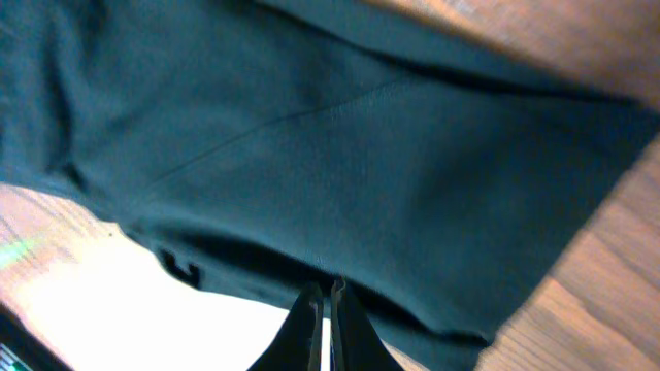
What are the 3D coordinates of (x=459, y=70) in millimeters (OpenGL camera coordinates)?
(54, 46, -136)

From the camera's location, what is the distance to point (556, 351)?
0.532 feet

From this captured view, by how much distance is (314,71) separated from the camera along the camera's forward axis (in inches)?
6.12

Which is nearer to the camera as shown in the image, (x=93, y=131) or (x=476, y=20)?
(x=476, y=20)

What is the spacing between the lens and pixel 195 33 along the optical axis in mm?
168

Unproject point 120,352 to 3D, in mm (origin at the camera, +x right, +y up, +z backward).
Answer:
(-196, -160, -313)

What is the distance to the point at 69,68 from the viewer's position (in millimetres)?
204

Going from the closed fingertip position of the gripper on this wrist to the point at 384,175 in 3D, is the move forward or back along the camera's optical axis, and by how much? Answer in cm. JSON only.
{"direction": "forward", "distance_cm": 6.5}

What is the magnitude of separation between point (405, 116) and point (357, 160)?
0.031m

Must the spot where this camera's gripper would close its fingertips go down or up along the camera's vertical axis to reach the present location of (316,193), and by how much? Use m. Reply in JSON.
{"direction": "up", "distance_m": 0.030}

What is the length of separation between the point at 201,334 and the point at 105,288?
0.327 ft

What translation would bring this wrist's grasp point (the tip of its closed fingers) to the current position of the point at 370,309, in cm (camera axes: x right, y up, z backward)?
(2.4, -3.4, -8.8)

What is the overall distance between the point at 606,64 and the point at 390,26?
80mm

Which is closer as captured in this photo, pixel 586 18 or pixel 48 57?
pixel 586 18

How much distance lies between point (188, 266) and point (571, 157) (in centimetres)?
22.4

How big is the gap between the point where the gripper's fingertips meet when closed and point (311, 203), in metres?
0.083

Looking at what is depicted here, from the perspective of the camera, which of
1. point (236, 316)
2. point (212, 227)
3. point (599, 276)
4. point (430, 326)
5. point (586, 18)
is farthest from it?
point (236, 316)

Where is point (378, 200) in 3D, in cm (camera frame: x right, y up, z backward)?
(2.5, -0.8, -16.4)

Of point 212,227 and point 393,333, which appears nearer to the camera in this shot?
point 393,333

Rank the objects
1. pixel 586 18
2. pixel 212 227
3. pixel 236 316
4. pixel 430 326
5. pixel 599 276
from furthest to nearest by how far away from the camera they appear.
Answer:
1. pixel 236 316
2. pixel 212 227
3. pixel 430 326
4. pixel 599 276
5. pixel 586 18

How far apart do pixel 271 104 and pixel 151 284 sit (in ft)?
0.610

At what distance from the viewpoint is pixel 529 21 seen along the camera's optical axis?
0.123 meters

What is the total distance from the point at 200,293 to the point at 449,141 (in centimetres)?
20.0

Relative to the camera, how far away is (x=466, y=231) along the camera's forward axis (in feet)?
0.502

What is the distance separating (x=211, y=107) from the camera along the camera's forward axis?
0.178 metres

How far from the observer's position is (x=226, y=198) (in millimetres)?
190

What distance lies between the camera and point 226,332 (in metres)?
0.246
